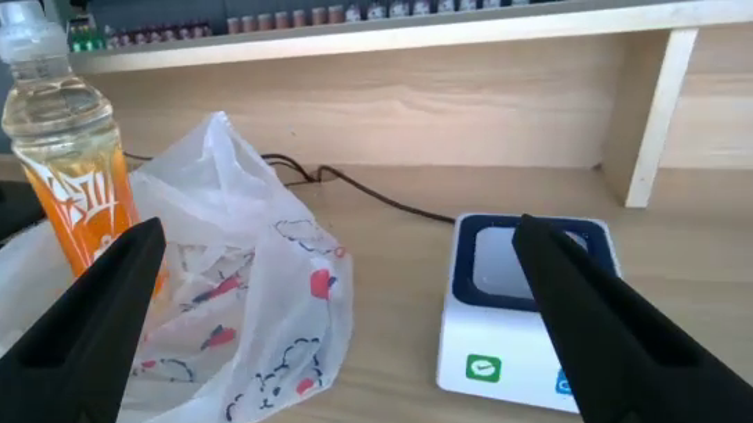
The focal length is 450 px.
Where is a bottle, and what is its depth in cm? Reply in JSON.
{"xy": [58, 125], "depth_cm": 27.1}
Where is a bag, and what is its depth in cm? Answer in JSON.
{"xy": [241, 352], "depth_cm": 25.2}
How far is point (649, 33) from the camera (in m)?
0.389
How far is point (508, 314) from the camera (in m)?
0.236
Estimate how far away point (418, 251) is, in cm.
40.0
